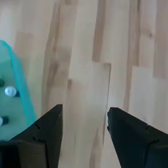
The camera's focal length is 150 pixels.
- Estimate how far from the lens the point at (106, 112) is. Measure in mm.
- 313 mm
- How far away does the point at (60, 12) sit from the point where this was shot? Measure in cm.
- 34.5 cm
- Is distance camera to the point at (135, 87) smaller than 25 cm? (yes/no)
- No
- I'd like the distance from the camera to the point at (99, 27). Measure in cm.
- 34.1 cm
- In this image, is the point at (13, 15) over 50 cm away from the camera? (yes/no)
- No
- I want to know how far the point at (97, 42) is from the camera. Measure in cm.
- 33.6 cm
